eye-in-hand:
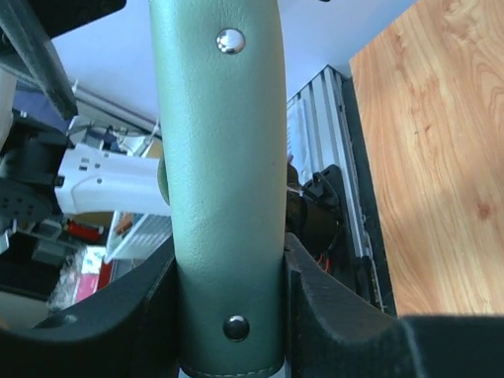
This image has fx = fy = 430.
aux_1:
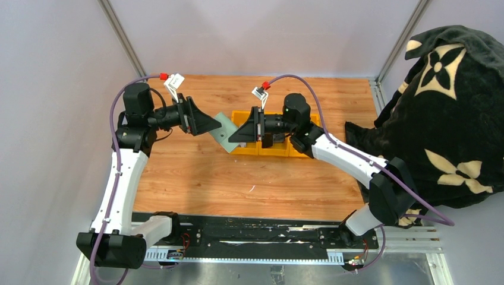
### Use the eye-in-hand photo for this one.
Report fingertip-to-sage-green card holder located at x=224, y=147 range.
The separation between the fingertips and the sage-green card holder located at x=224, y=147 measures 5.3 centimeters.

